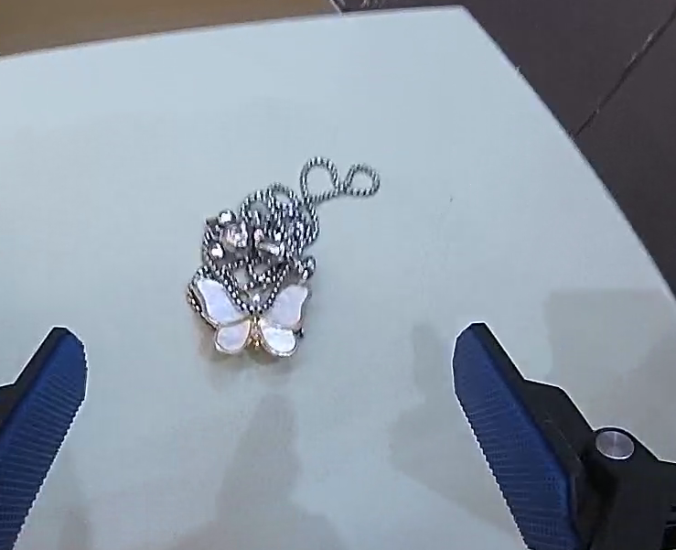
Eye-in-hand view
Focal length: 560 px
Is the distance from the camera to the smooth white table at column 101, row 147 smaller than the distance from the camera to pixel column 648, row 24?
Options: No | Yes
Yes
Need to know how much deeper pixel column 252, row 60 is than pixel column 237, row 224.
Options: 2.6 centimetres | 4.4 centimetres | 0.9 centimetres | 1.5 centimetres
4.4 centimetres
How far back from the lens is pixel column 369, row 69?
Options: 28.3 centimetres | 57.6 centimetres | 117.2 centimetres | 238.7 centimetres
28.3 centimetres
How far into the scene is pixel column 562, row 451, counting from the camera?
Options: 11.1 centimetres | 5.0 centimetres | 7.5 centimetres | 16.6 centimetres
7.5 centimetres
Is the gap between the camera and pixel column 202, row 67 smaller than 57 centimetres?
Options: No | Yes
Yes
